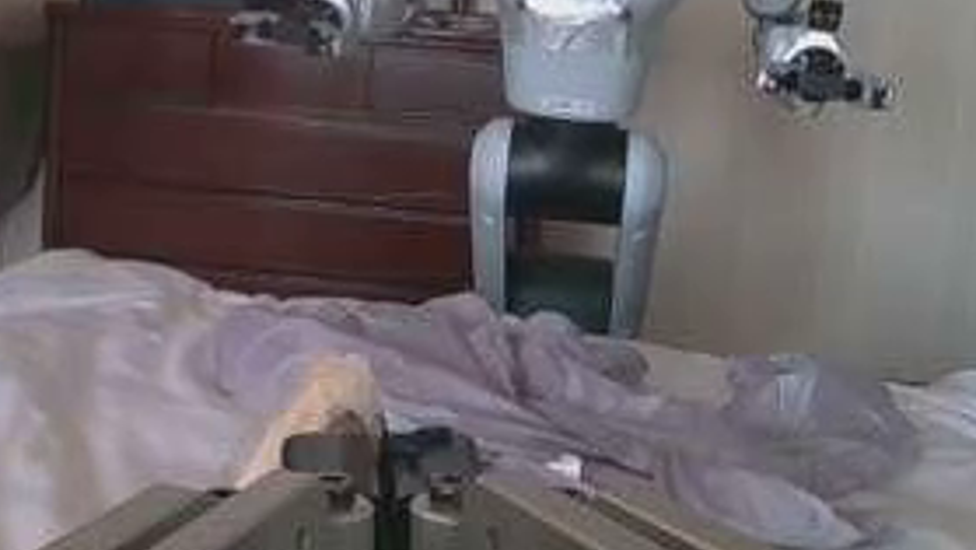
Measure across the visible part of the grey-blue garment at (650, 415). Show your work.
Actual span ≈ 58.7 cm
Endpoints: (236, 310), (894, 477)
Span in the image = √((894 − 236)² + (477 − 310)²) = 679 px
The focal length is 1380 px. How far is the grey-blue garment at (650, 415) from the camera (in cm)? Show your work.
Distance from the camera = focal length × actual span ÷ span in the image = 1380 × 58.7 ÷ 679 = 119.3 cm
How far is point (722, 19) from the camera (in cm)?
331.9
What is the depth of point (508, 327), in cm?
131.4
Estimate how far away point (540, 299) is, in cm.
218.3
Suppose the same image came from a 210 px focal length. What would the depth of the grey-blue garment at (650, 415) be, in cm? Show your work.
Distance from the camera = focal length × actual span ÷ span in the image = 210 × 58.7 ÷ 679 = 18.2 cm
